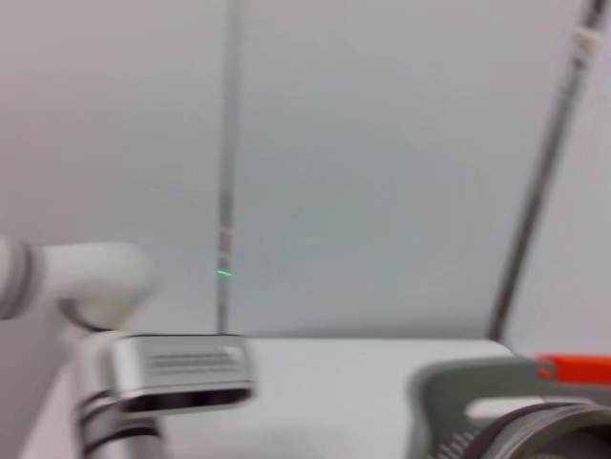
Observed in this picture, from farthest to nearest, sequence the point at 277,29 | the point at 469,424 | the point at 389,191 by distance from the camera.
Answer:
the point at 389,191 > the point at 277,29 > the point at 469,424

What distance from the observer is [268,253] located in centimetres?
73.2

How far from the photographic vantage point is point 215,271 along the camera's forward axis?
0.737 metres

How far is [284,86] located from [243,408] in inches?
14.18

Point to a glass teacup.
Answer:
[539,429]

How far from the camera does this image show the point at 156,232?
0.700 metres

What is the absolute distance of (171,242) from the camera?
2.326ft

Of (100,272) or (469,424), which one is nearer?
(100,272)

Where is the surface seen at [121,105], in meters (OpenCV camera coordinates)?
(-0.202, -0.135, 0.619)

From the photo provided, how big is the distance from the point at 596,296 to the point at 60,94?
614 mm

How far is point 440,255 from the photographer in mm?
763

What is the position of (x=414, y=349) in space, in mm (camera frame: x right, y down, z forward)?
(137, 156, 771)

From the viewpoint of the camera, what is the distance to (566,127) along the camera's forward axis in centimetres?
67.9

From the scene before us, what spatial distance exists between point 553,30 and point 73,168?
548 millimetres

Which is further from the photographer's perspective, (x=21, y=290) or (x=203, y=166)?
(x=203, y=166)

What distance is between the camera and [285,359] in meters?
0.739

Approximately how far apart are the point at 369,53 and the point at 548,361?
0.356 meters

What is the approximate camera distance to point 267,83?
24.50 inches
